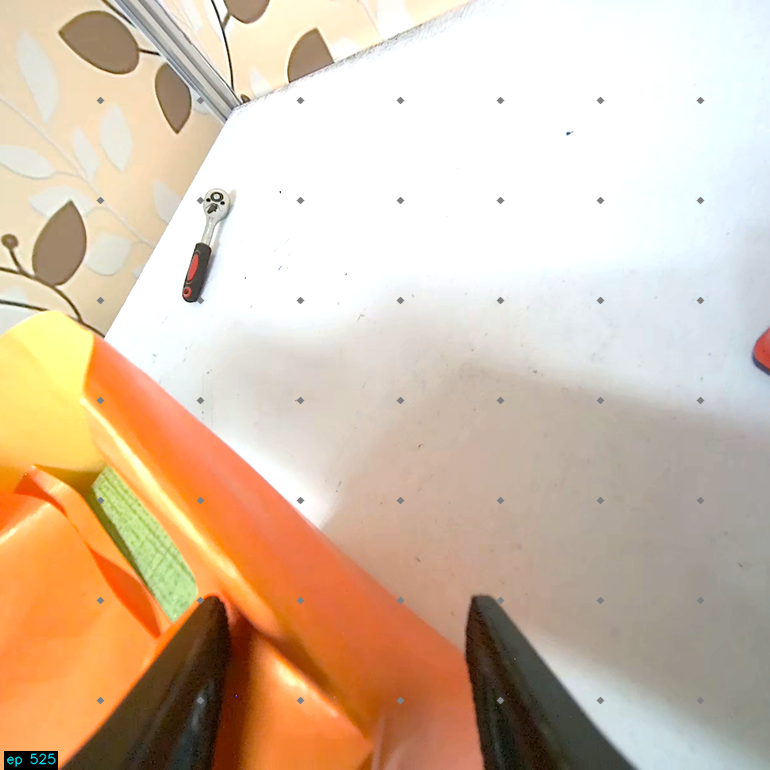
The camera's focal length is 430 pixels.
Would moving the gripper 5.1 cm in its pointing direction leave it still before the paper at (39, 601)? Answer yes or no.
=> no
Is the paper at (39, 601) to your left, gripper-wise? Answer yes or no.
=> yes
